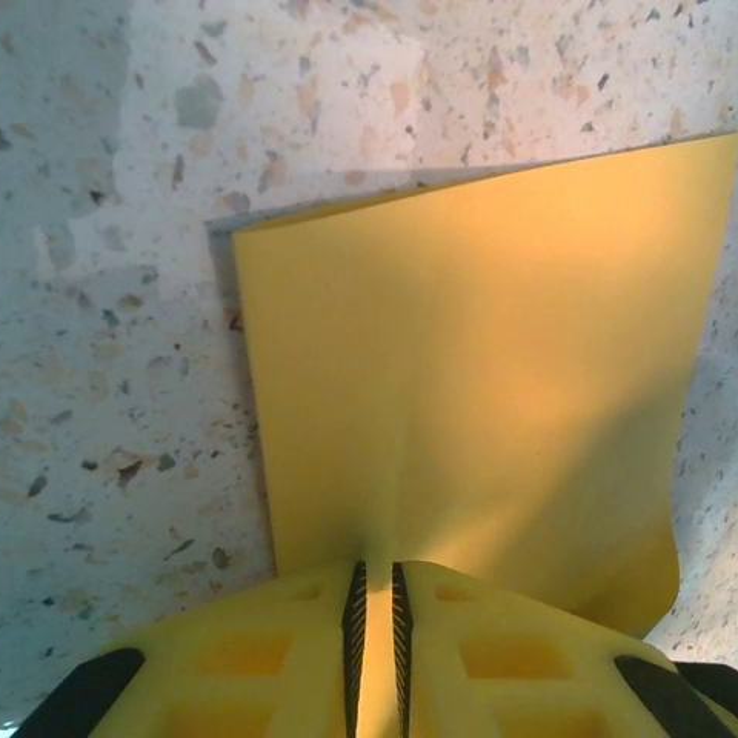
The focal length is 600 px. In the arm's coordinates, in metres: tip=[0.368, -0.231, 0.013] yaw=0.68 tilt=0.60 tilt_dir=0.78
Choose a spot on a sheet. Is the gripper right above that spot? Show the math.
Sheet: at (478, 354)
Spot straight below the gripper: (370, 579)
Offset right in the image ≈ 0.019 m
Offset up in the image ≈ 0.035 m
Image right, in the arm's axes = (cos(yaw), sin(yaw)) = (cos(0.68), sin(0.68)) = (0.778, 0.629)
Image up, in the arm's axes = (-sin(yaw), cos(yaw)) = (-0.629, 0.778)
Move = offset right * image right + offset up * image up = 0.019 * (0.778, 0.629) + 0.035 * (-0.629, 0.778) = (-0.007, 0.039) m
Goal = tip + move = (0.368, -0.231) + (-0.007, 0.039) = (0.361, -0.192) m
Distance to move = sqrt((-0.007)^2 + 0.039^2) = 0.040 m
Lined up (within 0.02 m)? 0.040 >= 0.02, so no
